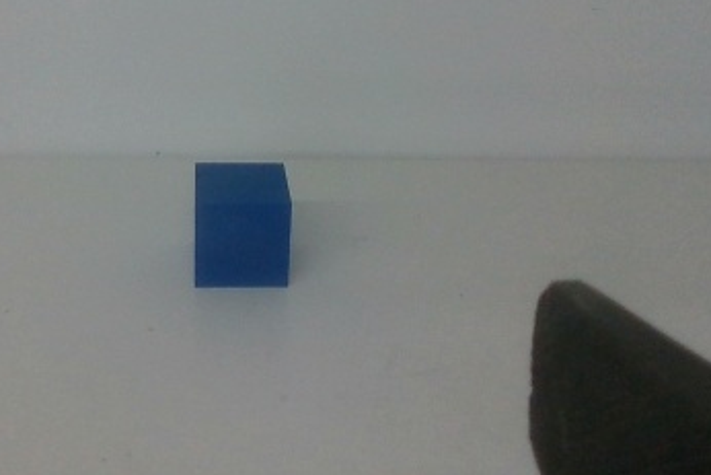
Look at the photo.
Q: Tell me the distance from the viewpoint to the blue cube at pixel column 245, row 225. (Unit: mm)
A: 478 millimetres.
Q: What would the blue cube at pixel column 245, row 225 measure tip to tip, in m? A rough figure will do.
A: 0.07 metres.
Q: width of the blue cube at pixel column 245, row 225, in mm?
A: 49 millimetres.
